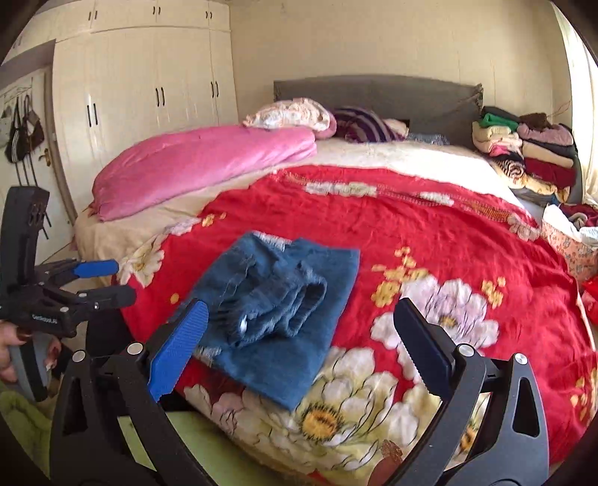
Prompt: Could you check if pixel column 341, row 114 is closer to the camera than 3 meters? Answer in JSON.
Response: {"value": true}

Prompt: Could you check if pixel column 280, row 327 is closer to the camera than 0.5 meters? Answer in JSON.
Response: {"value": true}

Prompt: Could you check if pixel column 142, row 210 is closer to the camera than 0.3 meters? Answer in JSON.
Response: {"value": false}

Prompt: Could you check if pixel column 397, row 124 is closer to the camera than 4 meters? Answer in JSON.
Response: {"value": true}

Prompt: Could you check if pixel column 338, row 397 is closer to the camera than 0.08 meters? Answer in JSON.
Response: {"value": false}

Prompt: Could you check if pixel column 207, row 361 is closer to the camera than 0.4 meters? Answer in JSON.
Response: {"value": true}

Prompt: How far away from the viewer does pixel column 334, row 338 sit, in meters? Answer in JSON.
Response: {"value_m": 0.239}

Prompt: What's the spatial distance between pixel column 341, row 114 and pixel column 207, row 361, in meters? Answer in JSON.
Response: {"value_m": 1.854}

